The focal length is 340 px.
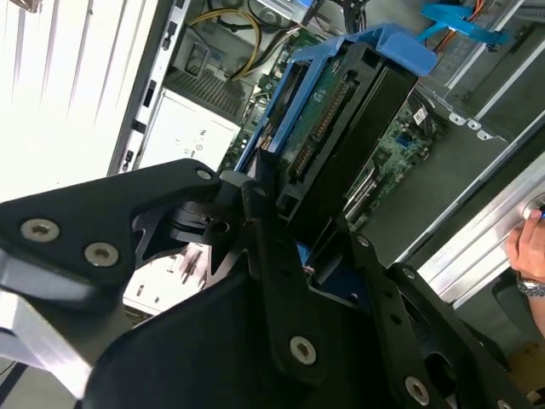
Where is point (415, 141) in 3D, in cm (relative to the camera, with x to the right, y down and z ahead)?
(20.3, -8.6, 47.3)

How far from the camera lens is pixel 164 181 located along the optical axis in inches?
3.80

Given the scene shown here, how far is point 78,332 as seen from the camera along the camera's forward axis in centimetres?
6.1

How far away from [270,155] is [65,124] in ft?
1.600

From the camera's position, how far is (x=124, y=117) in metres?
0.318

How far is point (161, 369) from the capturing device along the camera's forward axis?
5.7cm

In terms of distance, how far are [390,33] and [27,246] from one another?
10.8 cm

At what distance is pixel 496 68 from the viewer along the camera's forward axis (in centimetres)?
42.4

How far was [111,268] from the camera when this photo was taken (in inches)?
2.57

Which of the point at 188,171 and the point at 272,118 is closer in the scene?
the point at 188,171

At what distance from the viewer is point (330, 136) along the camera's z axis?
0.116 m

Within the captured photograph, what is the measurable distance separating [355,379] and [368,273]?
3.6 cm

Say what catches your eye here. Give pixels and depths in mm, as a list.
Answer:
- disk (341,128): 114 mm

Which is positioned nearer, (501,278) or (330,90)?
(330,90)

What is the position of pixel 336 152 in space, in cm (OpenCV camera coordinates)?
(2.2, -1.7, 11.6)

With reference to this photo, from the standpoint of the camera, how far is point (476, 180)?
1.103 ft

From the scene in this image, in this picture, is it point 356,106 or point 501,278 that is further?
point 501,278

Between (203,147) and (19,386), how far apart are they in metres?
1.570
